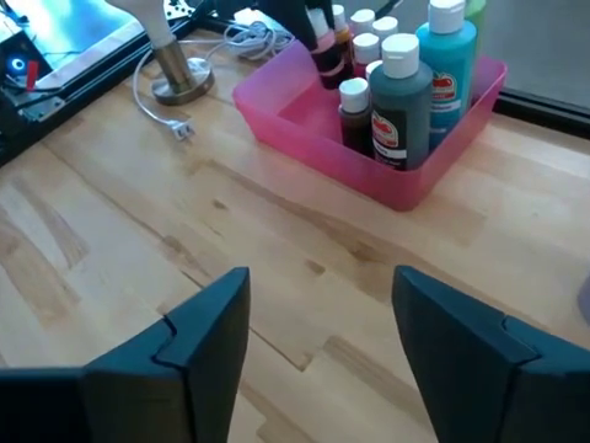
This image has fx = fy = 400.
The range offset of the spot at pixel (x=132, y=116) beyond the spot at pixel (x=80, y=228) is 126mm.
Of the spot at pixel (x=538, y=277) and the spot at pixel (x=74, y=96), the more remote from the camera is the spot at pixel (x=74, y=96).
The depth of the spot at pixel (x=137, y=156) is 545mm.
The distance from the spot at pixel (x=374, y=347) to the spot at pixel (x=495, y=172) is 222mm.
